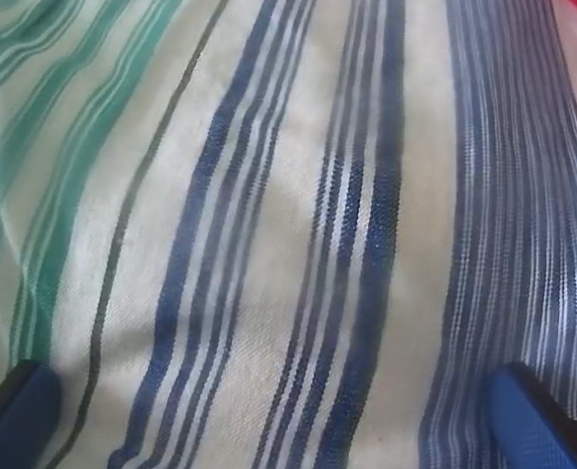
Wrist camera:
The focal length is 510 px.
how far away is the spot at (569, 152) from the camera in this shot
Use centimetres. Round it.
12 cm

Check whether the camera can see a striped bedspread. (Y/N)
Y

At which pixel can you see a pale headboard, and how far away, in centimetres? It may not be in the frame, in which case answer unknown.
unknown

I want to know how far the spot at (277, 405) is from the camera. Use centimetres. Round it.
8 cm

